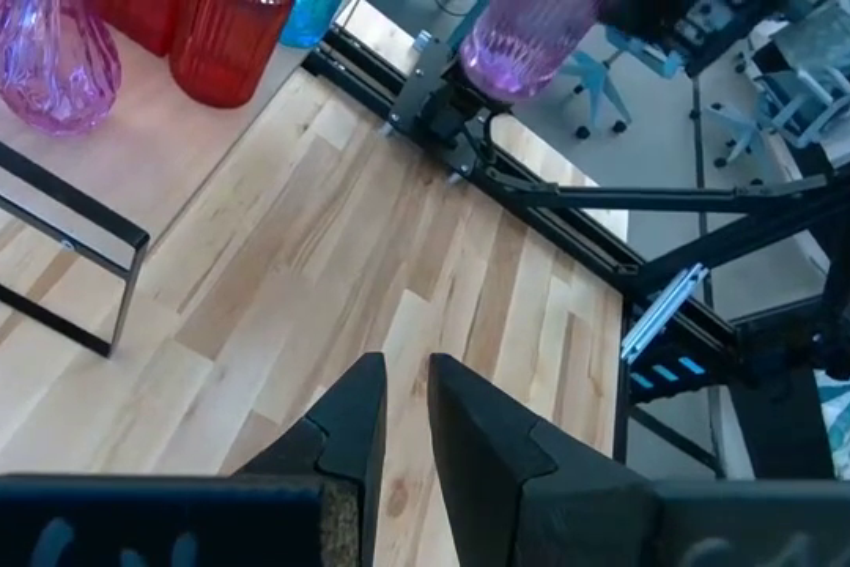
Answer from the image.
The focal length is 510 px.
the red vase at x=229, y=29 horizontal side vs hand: left
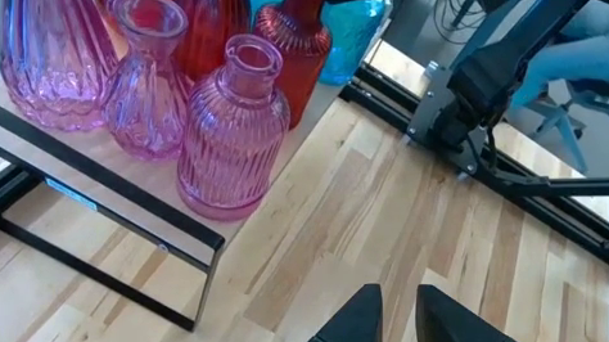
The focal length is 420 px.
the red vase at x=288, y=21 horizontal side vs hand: left
